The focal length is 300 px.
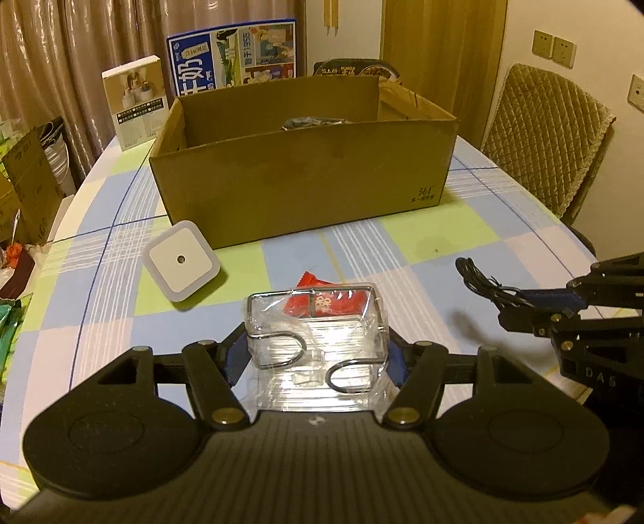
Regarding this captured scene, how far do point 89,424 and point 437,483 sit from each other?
7.3 cm

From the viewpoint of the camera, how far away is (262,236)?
0.325 meters

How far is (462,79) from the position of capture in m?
0.783

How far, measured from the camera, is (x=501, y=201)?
1.280 feet

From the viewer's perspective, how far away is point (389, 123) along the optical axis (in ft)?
0.881

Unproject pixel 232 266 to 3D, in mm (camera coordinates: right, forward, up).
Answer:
(-87, 301, -11)

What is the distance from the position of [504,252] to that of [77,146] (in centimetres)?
177.0

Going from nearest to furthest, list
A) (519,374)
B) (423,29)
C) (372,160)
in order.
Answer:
(519,374) < (372,160) < (423,29)

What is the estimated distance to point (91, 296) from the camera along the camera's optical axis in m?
0.266

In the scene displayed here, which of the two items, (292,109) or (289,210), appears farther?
(292,109)

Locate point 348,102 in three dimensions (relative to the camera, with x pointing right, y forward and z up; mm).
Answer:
(52, 438, 249)

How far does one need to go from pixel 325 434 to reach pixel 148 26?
1.582m

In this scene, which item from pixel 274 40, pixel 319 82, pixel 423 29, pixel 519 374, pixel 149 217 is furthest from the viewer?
pixel 423 29

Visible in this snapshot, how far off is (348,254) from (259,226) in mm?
98

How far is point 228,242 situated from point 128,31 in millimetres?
1395

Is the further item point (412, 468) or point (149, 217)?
point (149, 217)

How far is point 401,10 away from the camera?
0.588 metres

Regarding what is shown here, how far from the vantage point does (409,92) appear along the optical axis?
0.357m

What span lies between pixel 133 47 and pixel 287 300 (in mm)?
1513

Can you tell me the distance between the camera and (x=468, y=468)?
0.131ft

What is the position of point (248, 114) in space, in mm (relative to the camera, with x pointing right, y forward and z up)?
(-103, 410, 214)

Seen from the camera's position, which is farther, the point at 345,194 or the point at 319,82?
the point at 319,82

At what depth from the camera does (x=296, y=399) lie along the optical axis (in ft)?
0.407
